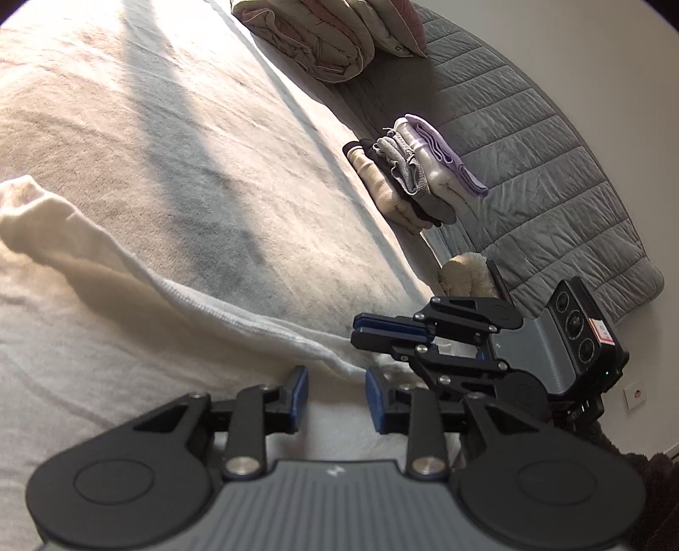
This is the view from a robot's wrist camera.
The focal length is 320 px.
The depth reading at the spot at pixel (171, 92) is nineteen centimetres.
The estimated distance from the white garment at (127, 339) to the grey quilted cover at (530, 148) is one hundred ten centimetres.
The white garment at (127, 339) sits nine centimetres from the camera.
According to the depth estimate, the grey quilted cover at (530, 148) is seventy-nine centimetres from the camera.
